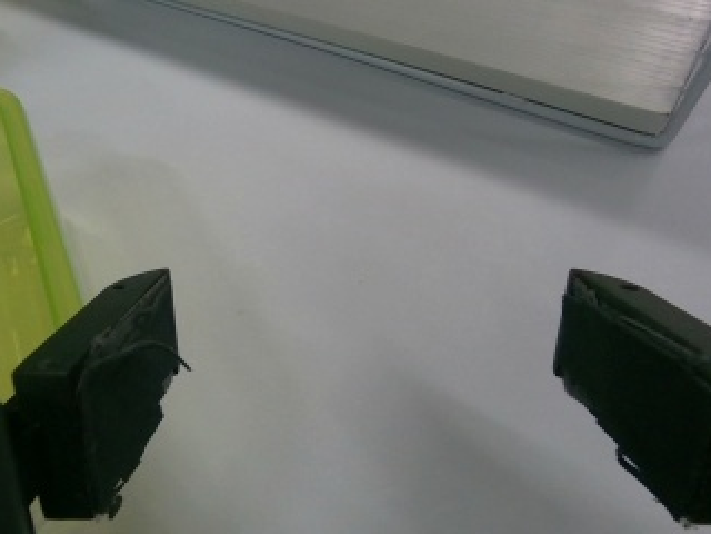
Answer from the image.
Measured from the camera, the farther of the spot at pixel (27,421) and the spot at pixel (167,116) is the spot at pixel (167,116).
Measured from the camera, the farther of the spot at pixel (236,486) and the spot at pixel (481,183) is the spot at pixel (481,183).
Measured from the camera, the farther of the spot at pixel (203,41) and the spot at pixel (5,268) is the spot at pixel (203,41).
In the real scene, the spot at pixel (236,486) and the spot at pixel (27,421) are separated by 0.078 m, point to point.
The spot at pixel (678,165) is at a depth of 0.186 m.
